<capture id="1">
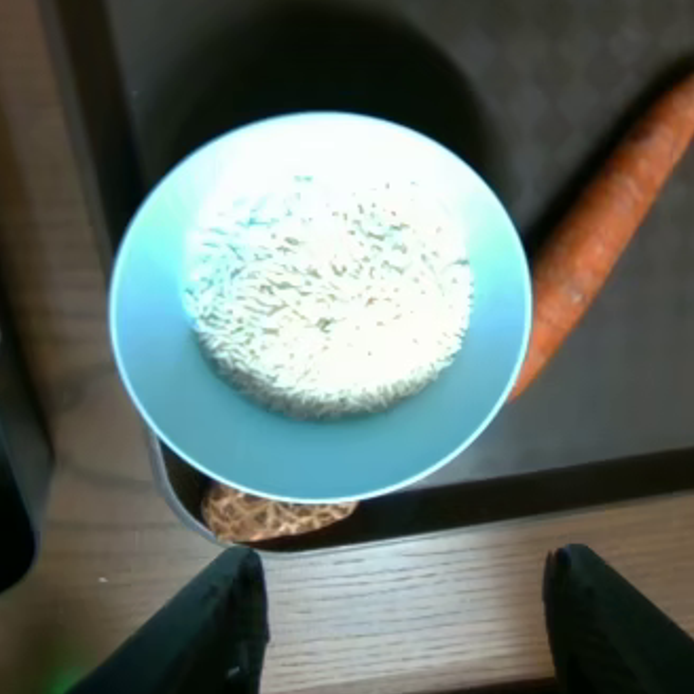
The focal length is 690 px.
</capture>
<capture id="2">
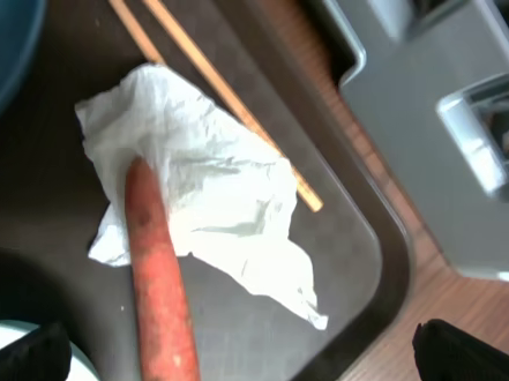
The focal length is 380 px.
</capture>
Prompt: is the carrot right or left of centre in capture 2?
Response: left

